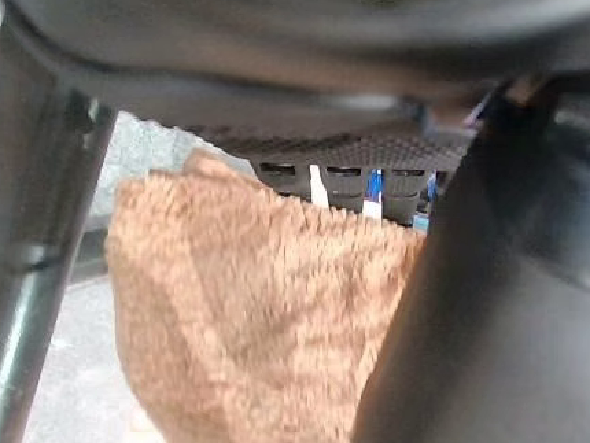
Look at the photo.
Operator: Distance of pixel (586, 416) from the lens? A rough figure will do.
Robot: The camera is 6 centimetres from pixel (586, 416).
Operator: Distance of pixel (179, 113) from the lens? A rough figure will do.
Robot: The camera is 7 centimetres from pixel (179, 113).
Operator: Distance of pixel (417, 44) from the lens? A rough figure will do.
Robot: The camera is 5 centimetres from pixel (417, 44).
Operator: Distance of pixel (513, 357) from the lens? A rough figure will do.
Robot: The camera is 6 centimetres from pixel (513, 357).
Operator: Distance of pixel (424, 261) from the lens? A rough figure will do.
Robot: The camera is 8 centimetres from pixel (424, 261).
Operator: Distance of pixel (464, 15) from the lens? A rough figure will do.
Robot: The camera is 5 centimetres from pixel (464, 15).
